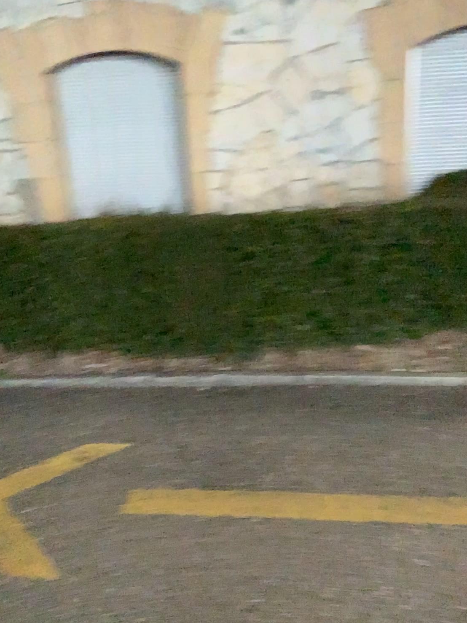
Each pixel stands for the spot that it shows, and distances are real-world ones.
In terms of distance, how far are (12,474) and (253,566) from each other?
1132 mm

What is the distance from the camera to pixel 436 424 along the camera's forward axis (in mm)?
2847

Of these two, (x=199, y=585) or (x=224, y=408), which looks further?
(x=224, y=408)

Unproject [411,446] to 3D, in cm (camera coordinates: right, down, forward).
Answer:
(71, 53, 270)

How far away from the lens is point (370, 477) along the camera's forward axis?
8.22ft

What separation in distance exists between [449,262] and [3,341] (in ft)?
7.61

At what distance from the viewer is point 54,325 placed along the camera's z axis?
347 cm

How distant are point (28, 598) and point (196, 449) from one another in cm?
92

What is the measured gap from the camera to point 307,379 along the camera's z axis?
3318 millimetres

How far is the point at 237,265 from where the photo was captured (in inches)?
129

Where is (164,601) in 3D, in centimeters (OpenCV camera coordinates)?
(-21, 87, 200)

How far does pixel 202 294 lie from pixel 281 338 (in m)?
0.45

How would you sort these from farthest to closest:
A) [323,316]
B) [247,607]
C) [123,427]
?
[323,316], [123,427], [247,607]

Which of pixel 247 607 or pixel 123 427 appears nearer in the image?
pixel 247 607

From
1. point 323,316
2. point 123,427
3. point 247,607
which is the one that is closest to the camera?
point 247,607

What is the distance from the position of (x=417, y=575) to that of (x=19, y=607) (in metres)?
1.21

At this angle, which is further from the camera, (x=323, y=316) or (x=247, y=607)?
(x=323, y=316)

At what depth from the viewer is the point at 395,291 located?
125 inches

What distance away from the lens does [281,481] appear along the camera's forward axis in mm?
2526

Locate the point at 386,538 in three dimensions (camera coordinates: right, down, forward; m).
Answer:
(0.49, 0.73, 2.20)

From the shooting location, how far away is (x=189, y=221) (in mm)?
3251

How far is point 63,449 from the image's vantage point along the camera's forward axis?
286 cm

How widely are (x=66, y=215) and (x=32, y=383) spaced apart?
941 mm
